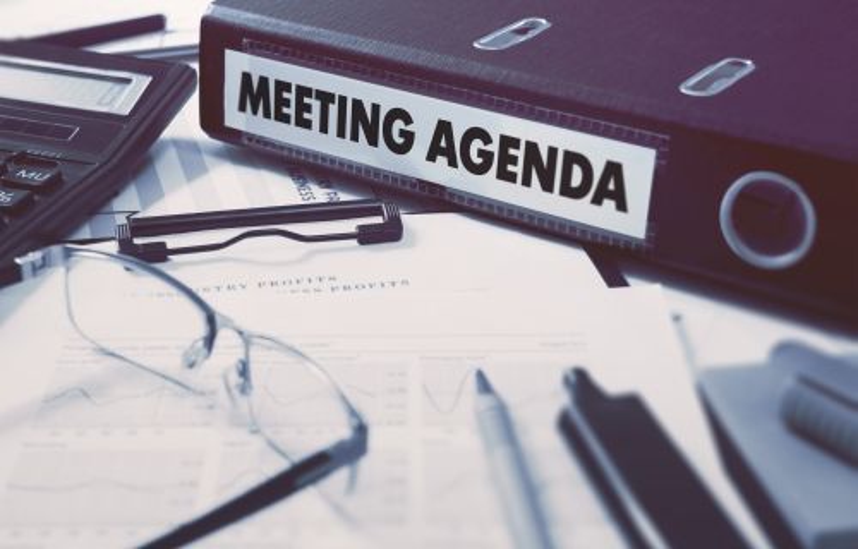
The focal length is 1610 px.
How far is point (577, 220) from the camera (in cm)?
62.6
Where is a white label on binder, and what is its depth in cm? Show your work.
Position in the image: (443, 143)
Edges: (223, 84), (649, 194)
Size in the image = sqrt((649 - 223)^2 + (194 - 84)^2) = 440 px
Actual size ≈ 17.5 cm
Depth = focal length * actual size / size in the image = 1610 * 17.5 / 440 = 64.0 cm
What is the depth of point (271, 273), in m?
0.63
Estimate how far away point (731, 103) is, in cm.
58.4
